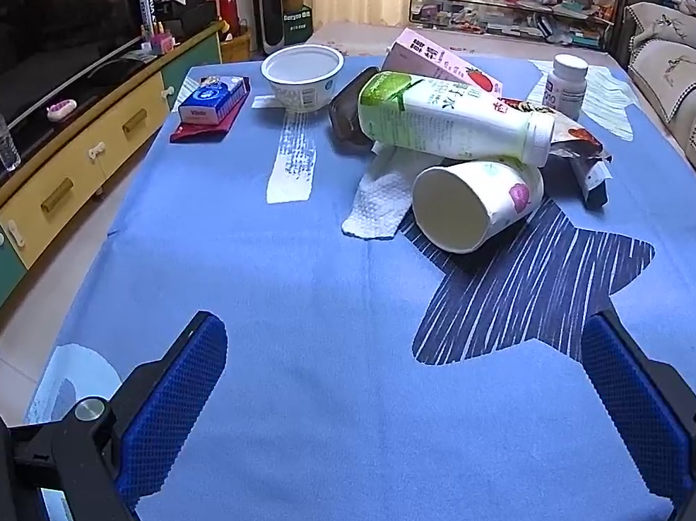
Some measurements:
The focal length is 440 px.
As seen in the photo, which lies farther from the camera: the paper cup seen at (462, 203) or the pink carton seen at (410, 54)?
The pink carton is deeper.

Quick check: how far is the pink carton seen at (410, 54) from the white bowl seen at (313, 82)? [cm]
I'd say 11.1 centimetres.

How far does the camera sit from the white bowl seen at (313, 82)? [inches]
Approximately 17.7 inches.

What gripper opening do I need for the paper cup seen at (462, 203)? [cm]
Looks like 5.8 centimetres.

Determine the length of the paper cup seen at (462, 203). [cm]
My estimate is 10.3 centimetres.

